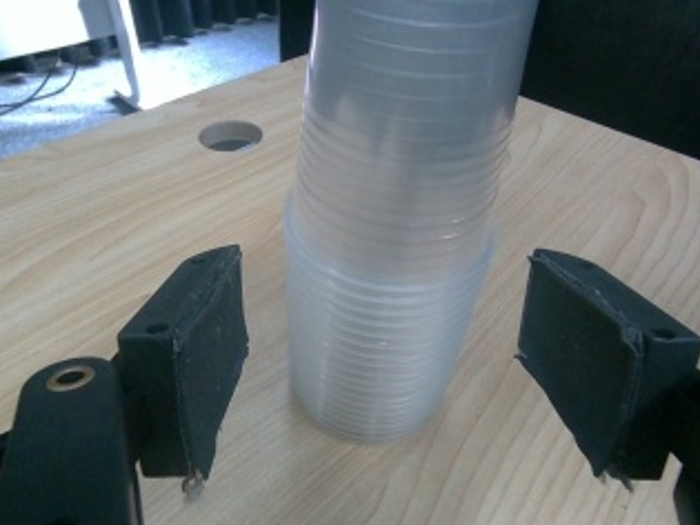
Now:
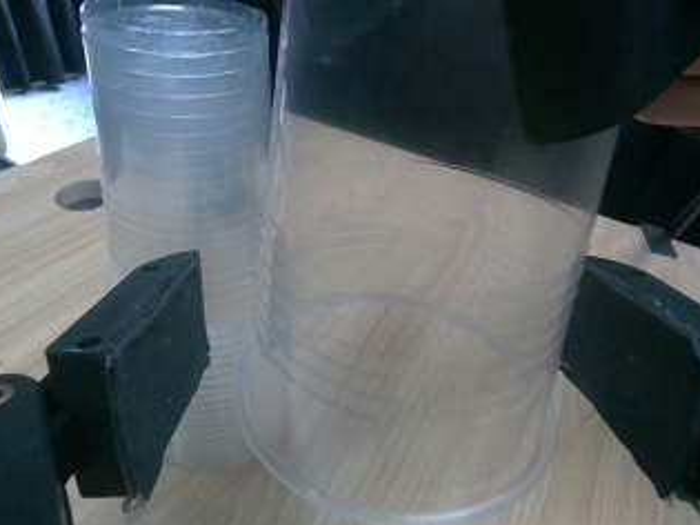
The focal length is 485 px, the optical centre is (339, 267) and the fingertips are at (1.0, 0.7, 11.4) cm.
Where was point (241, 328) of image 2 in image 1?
[435, 286]
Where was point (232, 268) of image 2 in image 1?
[438, 214]
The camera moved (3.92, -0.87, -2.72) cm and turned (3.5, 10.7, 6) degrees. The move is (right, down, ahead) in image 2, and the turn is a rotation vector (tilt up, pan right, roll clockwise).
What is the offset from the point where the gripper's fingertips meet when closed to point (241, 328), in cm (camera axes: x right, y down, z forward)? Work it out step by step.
Match in image 1: (435, 286)
Lens distortion: small
With the camera's turn undone = (435, 286) rotated by (-3.5, -10.7, -6) degrees = (346, 310)
Shift in x = 346 - 241 = 105 px
Pixels from centre = 346 - 339 = 7 px
Depth = (focal length * move right - pixels from centre * move ahead) / shift = (485 * 3.92 - 7 * (-2.72)) / 105 = (1901.2 - (-19.04)) / 105 = 1920.24 / 105 = 18.3 cm
Right of the camera = (x - centre x) * depth / focal length = (241 - 339) * 18.3 / 485 = -3.7 cm
Down from the camera = (y - centre y) * depth / focal length = (328 - 267) * 18.3 / 485 = 2.3 cm
From the fingertips = (right, down, depth) - fingertips = (-3.7, 2.3, 18.3) - (1.0, 0.7, 11.4) = (-4.7, 1.6, 6.9) cm
If I closed now, would that point be between the fingertips? no
